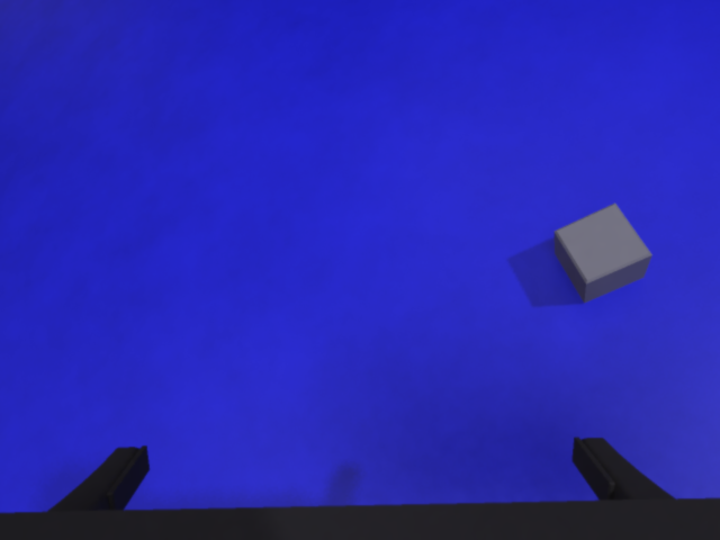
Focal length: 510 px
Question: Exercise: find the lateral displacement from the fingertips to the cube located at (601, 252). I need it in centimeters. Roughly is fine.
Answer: Right by 11cm

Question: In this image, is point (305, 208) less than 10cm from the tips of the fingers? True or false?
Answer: False

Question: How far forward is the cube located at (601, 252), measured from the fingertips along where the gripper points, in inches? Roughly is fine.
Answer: 4in

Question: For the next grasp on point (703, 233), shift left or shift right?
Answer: Right

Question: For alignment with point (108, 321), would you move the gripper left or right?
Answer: Left

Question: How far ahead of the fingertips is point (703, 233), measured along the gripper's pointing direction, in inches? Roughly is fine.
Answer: 5in

